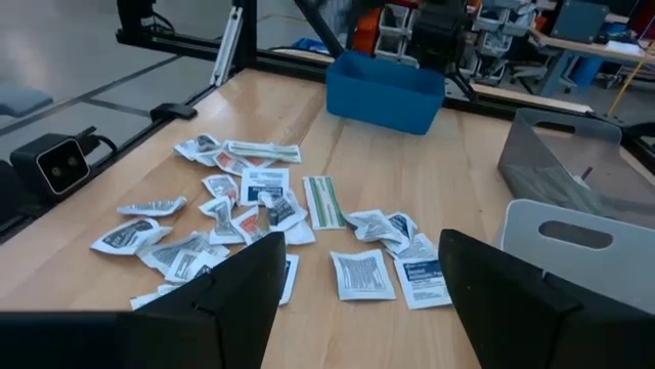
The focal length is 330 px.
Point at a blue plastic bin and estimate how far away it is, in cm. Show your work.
Position in the image: (385, 93)
Edges: (327, 79), (439, 106)
Span in the image = √((439 - 327)² + (106 - 79)²) = 115 px
Real span ≈ 17.3 cm
Depth = focal length × real span / span in the image = 330 × 17.3 / 115 = 49.6 cm
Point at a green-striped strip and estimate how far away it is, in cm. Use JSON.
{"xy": [312, 180], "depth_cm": 38.8}
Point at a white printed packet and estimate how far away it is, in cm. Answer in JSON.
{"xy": [162, 208], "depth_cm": 31.6}
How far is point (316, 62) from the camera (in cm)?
67.3
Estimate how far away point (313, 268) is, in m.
0.292
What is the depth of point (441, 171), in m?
0.446
